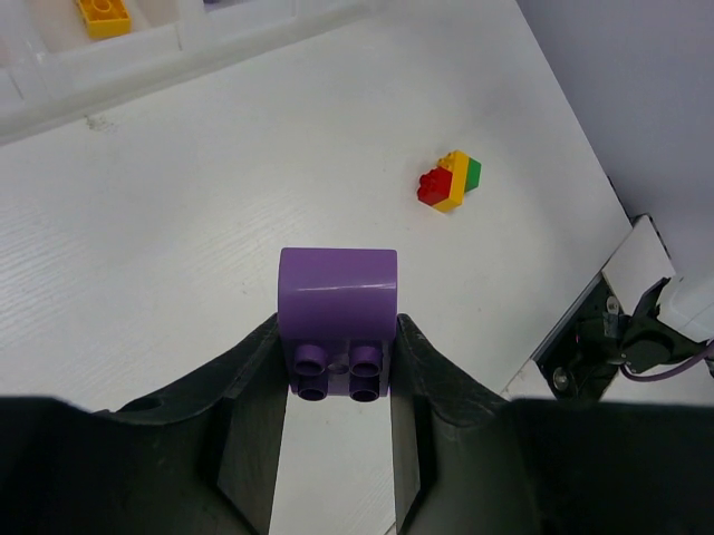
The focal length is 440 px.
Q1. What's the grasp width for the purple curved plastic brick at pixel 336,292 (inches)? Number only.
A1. 1.2

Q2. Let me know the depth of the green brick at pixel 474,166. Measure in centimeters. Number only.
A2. 49.7

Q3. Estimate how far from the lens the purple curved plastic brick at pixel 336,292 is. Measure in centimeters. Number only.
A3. 11.0

